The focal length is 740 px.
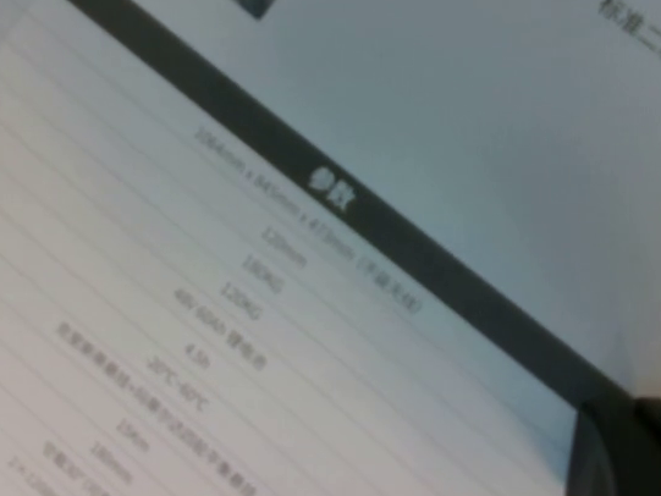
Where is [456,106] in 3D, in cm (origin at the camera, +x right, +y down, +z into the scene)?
(2.2, -2.5, 13.2)

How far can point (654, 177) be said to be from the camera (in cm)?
12.6

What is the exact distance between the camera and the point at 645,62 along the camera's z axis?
0.128 m

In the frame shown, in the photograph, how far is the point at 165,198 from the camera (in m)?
0.141

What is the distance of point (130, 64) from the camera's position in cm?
14.4

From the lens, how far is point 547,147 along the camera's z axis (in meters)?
0.129

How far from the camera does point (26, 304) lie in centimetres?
14.5

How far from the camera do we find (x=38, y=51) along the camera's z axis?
0.148 metres

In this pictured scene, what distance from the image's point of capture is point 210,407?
5.40 inches

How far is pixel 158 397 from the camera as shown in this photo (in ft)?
0.456

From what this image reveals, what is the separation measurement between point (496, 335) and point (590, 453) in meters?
0.027

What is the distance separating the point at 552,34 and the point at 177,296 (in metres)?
0.082

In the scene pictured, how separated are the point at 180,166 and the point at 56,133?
0.026 metres

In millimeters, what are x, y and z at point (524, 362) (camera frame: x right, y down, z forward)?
(33, 20, 127)

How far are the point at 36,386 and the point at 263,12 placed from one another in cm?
8.4

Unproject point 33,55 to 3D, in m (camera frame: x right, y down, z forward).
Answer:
(-0.059, -0.038, 0.148)

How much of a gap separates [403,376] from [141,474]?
53 millimetres
